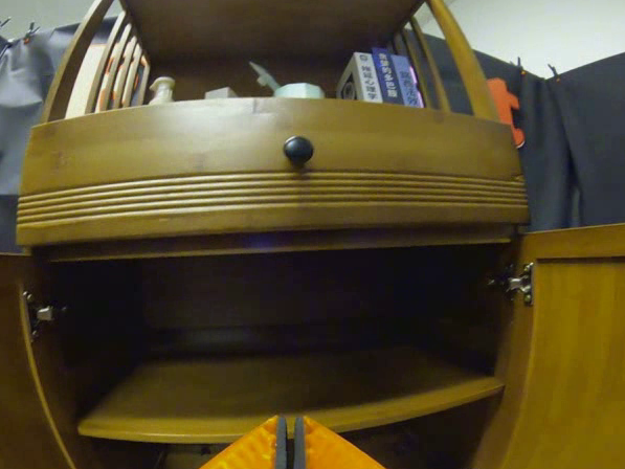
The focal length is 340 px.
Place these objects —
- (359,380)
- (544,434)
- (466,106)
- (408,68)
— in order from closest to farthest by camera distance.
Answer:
1. (544,434)
2. (359,380)
3. (408,68)
4. (466,106)

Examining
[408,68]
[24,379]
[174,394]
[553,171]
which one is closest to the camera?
[24,379]

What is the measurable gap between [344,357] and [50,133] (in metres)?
0.54

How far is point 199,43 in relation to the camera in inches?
24.32

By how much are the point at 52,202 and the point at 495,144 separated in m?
0.48

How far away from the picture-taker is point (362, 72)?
573mm

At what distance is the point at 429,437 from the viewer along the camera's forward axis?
1.689 ft

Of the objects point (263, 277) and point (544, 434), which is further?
point (263, 277)

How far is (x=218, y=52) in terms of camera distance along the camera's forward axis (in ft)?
2.18

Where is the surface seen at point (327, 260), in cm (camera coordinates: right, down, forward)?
(2.8, 5.4, 62.7)

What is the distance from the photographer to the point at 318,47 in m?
0.68

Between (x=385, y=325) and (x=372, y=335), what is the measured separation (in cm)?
3.7

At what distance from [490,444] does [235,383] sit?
15.33 inches

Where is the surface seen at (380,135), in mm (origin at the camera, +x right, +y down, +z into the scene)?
(68, -112, 316)

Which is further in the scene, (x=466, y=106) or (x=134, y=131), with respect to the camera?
(x=466, y=106)

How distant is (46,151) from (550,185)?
1.18 meters

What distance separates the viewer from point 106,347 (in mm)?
396

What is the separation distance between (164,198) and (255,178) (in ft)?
0.27

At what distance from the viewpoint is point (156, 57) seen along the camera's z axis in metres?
0.64

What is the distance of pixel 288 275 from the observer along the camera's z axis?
0.61 meters

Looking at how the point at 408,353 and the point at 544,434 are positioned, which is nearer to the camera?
the point at 544,434

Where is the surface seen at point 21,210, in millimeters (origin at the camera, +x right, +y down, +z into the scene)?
(-277, -35, 232)

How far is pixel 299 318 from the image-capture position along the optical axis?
0.61 metres
